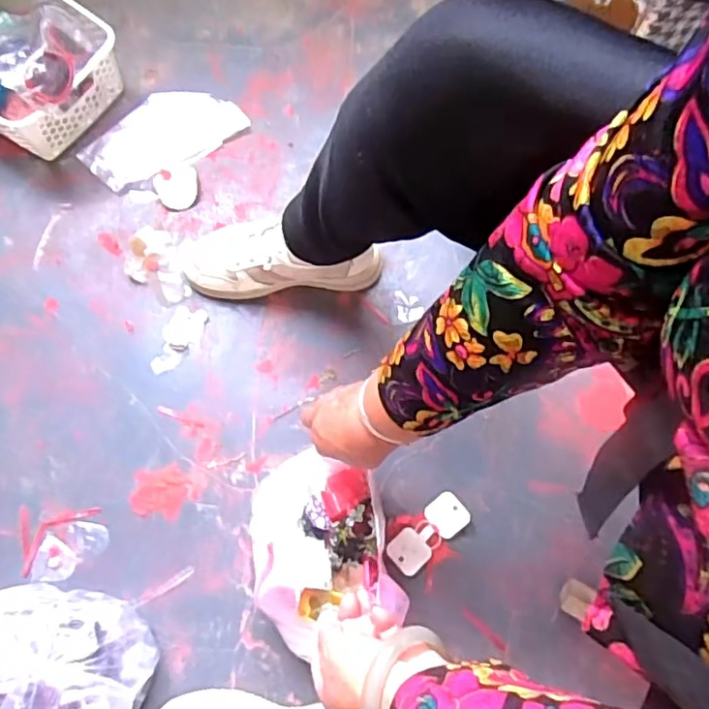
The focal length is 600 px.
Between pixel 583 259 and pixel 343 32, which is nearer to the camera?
pixel 583 259

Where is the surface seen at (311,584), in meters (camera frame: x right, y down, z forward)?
(-0.043, 0.224, 0.594)

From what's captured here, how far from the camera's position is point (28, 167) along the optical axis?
80.9 centimetres

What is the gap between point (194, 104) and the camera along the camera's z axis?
84.3cm

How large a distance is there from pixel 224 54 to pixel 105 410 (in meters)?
0.558

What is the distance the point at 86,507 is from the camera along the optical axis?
0.677 m

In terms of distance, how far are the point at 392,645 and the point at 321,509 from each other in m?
0.229

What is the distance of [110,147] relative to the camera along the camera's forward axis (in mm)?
810

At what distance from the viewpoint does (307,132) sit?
0.841 m

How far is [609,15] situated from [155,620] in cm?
84.0

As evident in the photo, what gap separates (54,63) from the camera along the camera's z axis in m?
0.725

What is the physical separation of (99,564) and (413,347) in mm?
464

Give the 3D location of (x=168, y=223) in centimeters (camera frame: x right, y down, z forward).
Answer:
(-25.3, -17.8, 79.0)

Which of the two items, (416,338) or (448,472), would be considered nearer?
(416,338)

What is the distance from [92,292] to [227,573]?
15.29 inches

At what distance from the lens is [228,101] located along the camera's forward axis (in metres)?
0.848

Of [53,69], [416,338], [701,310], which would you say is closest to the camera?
[701,310]

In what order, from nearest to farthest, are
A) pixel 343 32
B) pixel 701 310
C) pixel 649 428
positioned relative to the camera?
pixel 701 310, pixel 649 428, pixel 343 32

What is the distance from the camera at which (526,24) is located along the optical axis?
318 mm

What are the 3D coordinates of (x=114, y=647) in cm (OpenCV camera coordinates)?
(-23.6, 28.7, 59.2)

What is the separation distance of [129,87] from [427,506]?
2.359ft

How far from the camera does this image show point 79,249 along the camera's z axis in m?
0.776

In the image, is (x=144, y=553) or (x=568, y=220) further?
(x=144, y=553)
